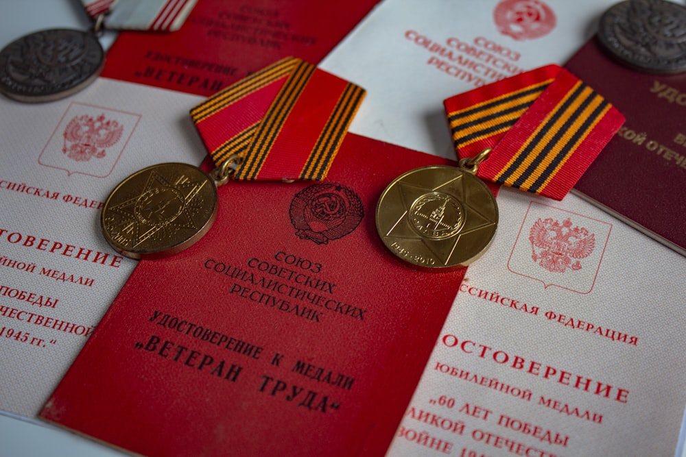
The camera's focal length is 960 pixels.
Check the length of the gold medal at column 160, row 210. About 3.5 centimetres
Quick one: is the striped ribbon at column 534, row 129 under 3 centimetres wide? No
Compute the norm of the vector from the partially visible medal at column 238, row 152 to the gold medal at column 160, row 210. About 2.7 centimetres
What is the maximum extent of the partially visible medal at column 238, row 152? About 7.6 centimetres
